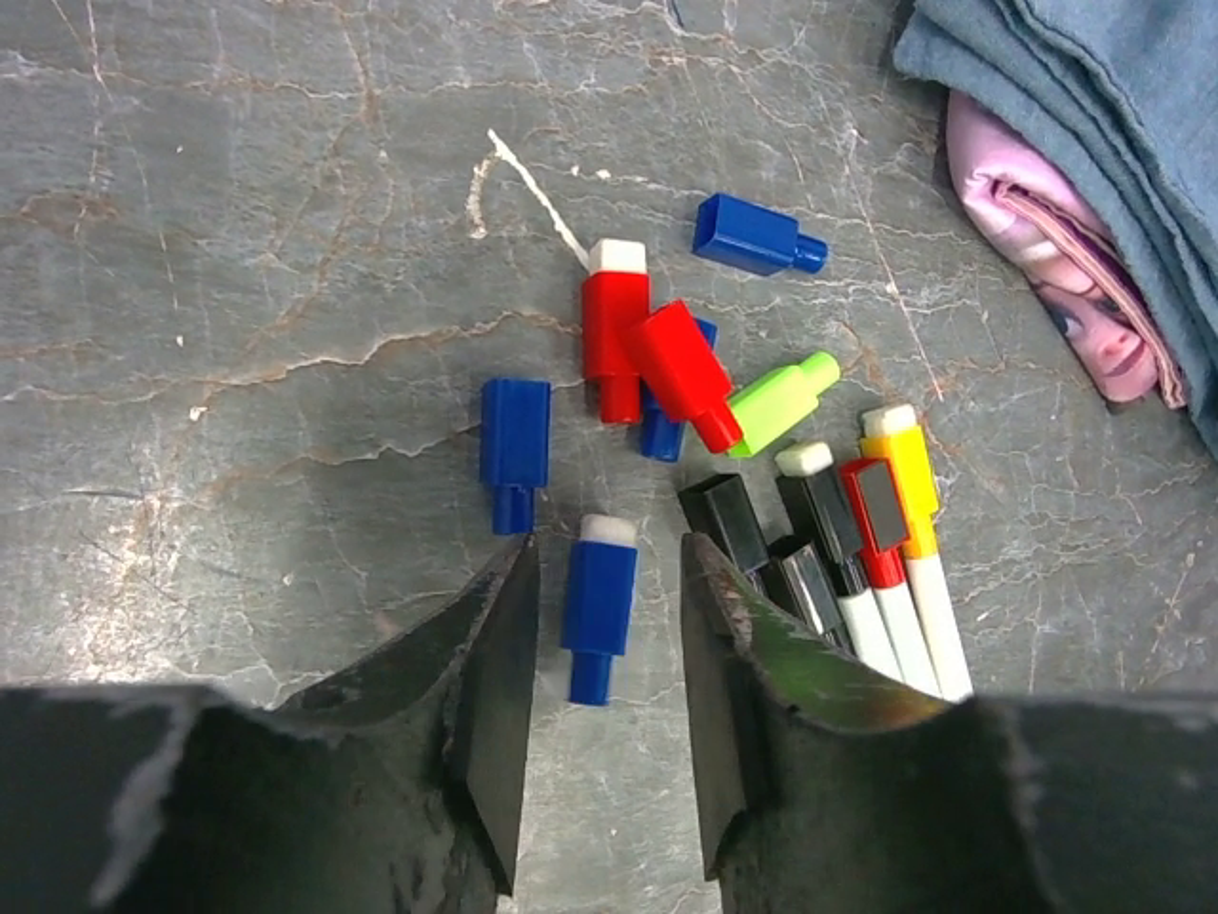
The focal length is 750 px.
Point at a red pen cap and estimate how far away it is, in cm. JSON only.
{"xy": [868, 484], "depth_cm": 18.9}
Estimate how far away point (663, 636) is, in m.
0.180
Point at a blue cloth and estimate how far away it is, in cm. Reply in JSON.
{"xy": [1106, 84], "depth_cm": 18.2}
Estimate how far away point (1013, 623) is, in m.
0.224
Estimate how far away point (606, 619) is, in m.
0.162
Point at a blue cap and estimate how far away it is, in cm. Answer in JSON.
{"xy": [514, 467], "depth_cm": 15.5}
